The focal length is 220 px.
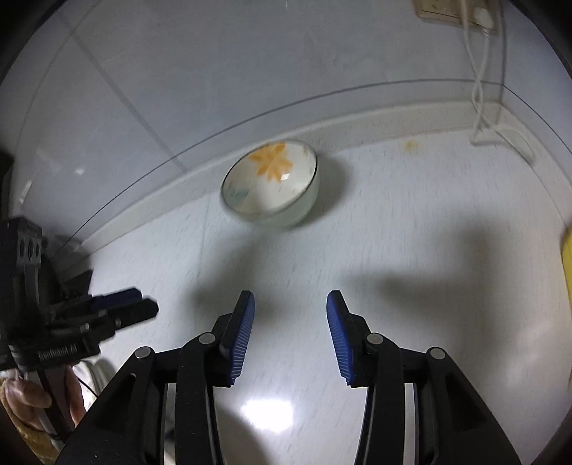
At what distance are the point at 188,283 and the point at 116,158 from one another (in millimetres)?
230

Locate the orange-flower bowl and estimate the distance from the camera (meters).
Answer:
(270, 184), 0.257 meters

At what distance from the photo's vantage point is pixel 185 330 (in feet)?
0.745

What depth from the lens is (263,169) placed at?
0.816 feet

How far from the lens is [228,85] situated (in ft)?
0.648

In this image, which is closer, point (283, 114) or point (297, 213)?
point (297, 213)

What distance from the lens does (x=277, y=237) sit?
0.803 ft

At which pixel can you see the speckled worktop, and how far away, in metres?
[411,221], 0.202 metres

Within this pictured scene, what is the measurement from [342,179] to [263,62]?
169 mm

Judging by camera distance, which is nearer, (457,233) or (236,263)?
(457,233)

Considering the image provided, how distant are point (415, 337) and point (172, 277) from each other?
29.5 centimetres

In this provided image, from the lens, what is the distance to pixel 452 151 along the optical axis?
220 millimetres

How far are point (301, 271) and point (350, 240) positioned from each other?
58 millimetres

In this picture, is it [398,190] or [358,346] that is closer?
[358,346]

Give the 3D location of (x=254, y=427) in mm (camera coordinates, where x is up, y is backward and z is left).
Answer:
(-180, -154, 31)

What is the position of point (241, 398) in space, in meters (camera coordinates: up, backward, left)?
(-0.155, -0.172, 0.044)

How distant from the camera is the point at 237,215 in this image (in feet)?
0.656

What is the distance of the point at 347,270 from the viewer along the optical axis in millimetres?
203

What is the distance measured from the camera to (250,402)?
168 mm
